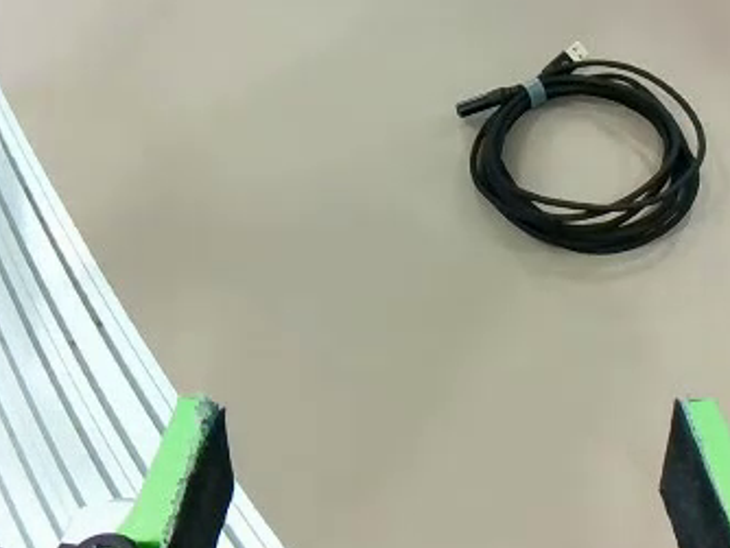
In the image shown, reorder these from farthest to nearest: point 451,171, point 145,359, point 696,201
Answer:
point 145,359 → point 451,171 → point 696,201

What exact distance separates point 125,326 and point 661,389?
0.455 meters

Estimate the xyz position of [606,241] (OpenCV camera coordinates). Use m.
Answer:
(0.132, -0.017, 0.420)

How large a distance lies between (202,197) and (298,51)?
136 millimetres

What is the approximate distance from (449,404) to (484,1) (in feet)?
1.007

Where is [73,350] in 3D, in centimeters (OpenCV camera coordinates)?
(-25.7, 7.0, 66.4)

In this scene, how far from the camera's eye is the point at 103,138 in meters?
0.567

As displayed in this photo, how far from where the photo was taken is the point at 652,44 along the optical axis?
1.629 feet

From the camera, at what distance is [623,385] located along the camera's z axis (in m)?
0.393

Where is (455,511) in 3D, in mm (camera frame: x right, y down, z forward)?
(44, 119, 382)

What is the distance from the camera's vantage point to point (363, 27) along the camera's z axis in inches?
22.20

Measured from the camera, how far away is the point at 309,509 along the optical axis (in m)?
0.398

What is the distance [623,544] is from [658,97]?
281 mm

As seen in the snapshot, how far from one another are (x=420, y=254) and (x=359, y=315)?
0.166 ft

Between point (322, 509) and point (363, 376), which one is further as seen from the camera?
point (363, 376)

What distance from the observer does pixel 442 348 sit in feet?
1.401

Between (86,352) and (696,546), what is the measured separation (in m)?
0.613

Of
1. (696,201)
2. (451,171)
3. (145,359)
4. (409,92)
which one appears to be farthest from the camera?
(145,359)

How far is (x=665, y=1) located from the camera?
515mm

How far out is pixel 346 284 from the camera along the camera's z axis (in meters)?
0.459

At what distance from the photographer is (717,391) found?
0.378 meters

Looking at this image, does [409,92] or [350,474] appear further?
[409,92]

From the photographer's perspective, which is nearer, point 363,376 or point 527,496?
point 527,496
